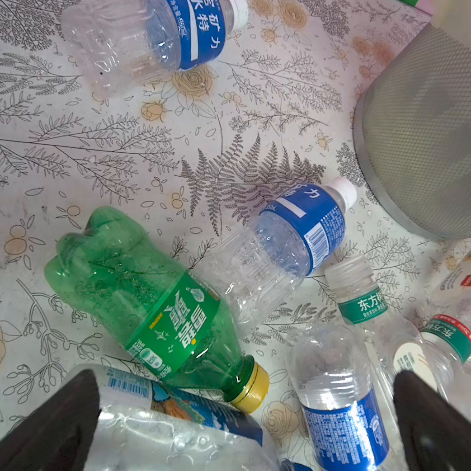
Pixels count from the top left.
> From the wrist camera's view, which side of the whole green bottle @ [111, 275] faces away from the gripper: right or left? Format: JSON
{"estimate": "left"}
> Between the whole green bottle @ [111, 275] and the image centre, which has the smaller pixel x-coordinate, the centre or the object? Format: JSON
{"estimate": "the object"}
